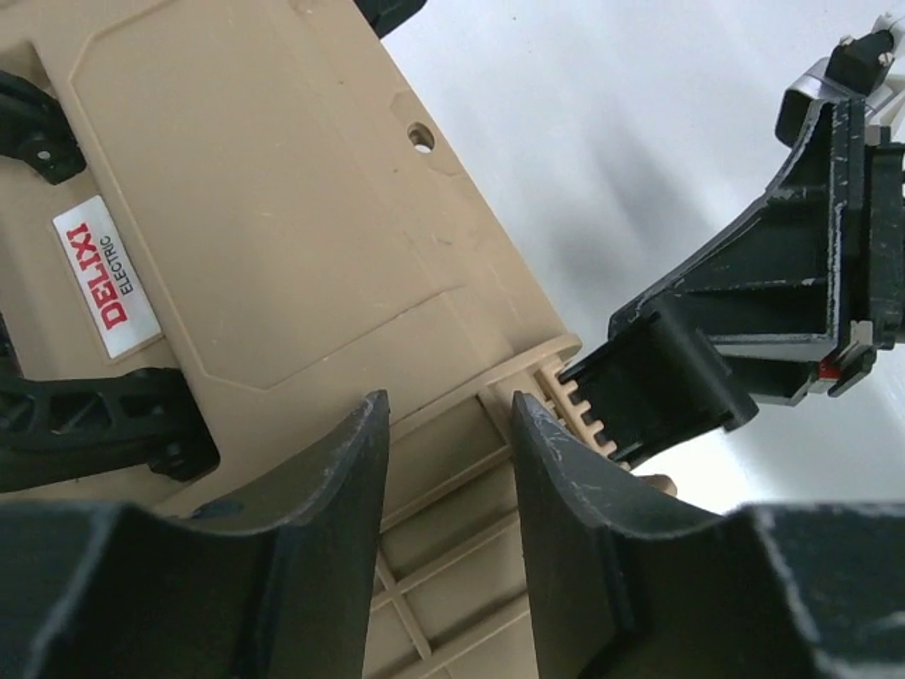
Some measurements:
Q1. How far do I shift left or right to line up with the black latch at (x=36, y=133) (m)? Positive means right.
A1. -0.15

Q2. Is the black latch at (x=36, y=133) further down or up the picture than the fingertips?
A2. up

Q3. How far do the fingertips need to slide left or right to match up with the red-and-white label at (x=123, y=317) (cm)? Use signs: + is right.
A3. -11

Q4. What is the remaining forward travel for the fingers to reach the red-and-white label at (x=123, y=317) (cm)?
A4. 4

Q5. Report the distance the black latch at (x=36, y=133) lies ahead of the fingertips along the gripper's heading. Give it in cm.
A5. 10

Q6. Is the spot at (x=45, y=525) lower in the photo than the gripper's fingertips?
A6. yes

